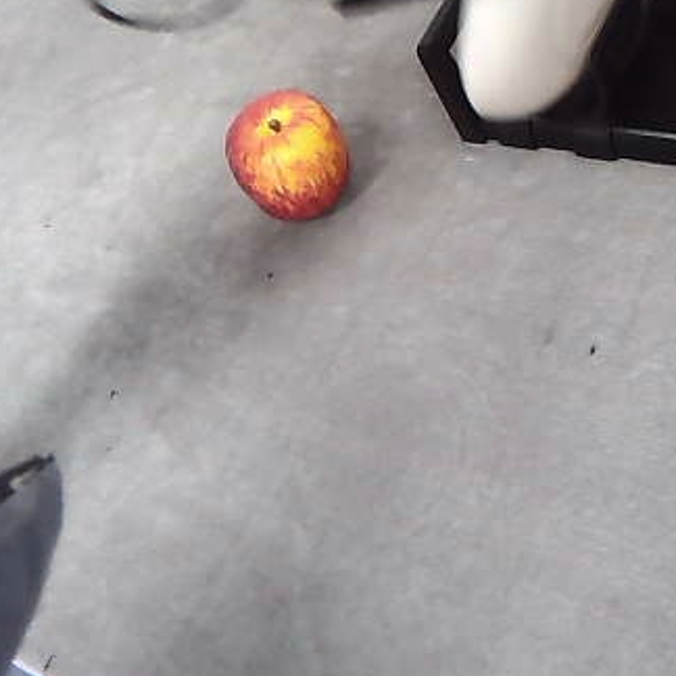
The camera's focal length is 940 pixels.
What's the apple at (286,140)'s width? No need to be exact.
I'd put it at 8 cm.
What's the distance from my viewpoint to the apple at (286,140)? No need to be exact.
It's roughly 54 cm from the lens.
